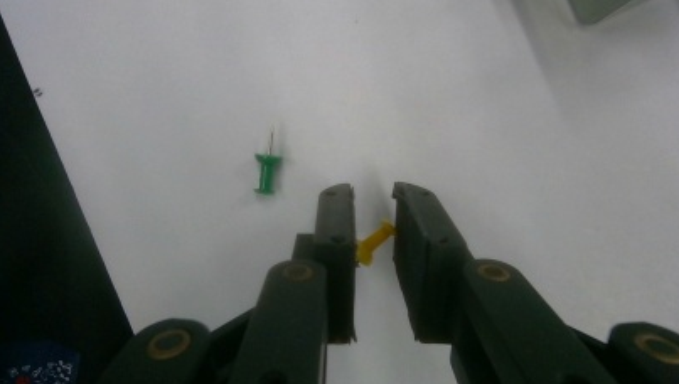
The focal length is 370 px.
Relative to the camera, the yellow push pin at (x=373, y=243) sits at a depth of 12.3 cm.
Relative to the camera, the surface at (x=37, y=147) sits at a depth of 13.0 cm.
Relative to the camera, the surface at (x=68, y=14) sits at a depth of 12.8 cm.
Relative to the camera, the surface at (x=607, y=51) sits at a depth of 11.9 cm.
